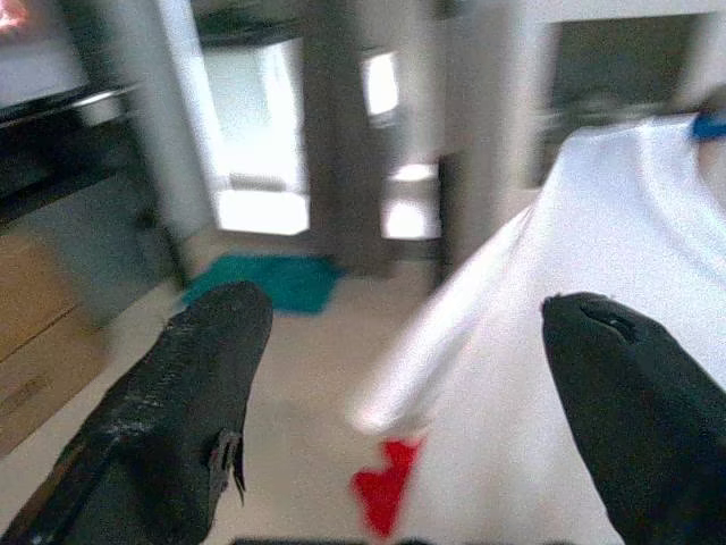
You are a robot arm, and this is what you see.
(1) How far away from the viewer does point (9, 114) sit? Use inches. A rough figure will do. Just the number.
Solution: 37
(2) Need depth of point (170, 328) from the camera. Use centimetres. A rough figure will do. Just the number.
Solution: 8
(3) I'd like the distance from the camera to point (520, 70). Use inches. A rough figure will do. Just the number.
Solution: 33
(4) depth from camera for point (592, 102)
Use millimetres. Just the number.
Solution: 831
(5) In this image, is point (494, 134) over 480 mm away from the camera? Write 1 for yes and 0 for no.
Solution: 1
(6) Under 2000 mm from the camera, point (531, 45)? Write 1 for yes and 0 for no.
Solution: 1
